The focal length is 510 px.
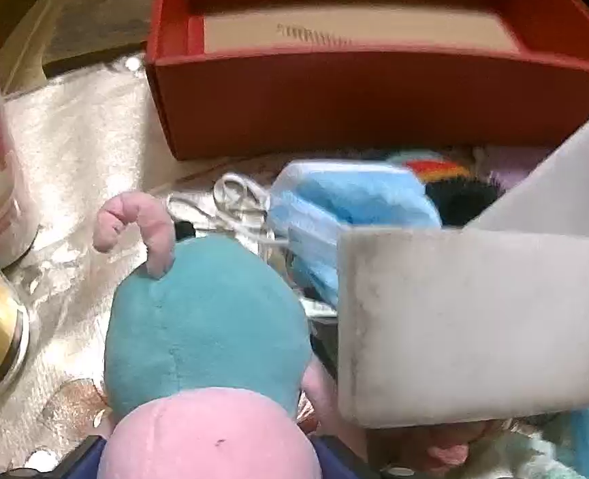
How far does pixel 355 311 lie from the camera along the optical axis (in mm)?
136

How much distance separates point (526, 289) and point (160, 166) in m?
0.199

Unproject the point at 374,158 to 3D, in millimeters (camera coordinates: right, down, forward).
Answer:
(45, -45, 278)

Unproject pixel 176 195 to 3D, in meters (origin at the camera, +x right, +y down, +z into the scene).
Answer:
(-0.061, -0.023, 0.259)

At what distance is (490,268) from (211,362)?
0.083 m

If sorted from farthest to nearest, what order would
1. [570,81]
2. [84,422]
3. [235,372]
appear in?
[570,81] > [84,422] > [235,372]

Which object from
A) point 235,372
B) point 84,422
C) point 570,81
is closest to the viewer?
point 235,372

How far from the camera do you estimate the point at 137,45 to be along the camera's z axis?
355mm

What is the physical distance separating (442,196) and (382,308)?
3.30 inches

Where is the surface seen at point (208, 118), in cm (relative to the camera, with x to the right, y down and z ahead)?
(-4.2, -6.2, 25.2)

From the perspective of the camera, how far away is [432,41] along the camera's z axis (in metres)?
0.349

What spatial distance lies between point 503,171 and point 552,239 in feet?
0.456

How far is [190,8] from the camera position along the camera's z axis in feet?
1.177

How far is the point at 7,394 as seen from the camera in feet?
0.629

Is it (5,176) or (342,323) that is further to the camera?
(5,176)

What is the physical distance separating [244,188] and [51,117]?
0.476ft

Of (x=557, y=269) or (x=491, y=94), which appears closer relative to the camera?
(x=557, y=269)

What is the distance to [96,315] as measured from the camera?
218mm

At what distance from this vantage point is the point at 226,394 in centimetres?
11.5

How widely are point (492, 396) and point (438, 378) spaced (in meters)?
0.018

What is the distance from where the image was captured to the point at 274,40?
13.49 inches

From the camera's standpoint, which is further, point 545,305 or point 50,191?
point 50,191

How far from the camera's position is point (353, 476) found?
10.2 centimetres
